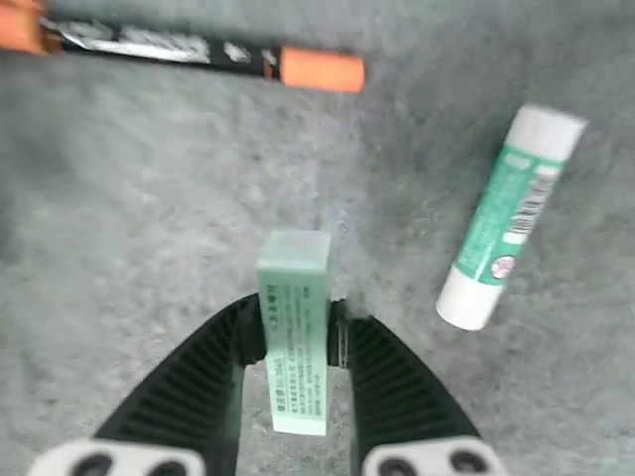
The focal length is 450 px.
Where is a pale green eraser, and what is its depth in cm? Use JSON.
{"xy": [295, 342], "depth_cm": 12.4}
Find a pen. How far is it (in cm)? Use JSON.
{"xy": [199, 51], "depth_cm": 14.2}
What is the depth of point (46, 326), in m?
0.191
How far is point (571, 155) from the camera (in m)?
0.162
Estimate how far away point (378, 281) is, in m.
0.182
